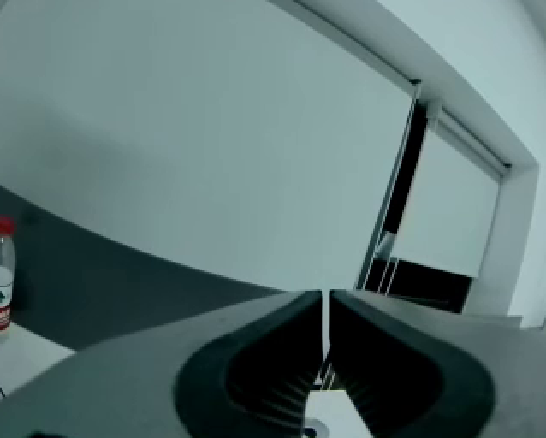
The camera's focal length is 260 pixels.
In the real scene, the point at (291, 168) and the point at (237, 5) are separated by 47.3 centimetres, point to point.
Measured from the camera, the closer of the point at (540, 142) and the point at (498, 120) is the point at (498, 120).
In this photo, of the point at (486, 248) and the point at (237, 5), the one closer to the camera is the point at (237, 5).
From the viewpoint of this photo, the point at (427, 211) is 90.4 centimetres away.
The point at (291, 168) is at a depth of 67.1 centimetres.
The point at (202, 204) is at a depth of 62.7 centimetres.
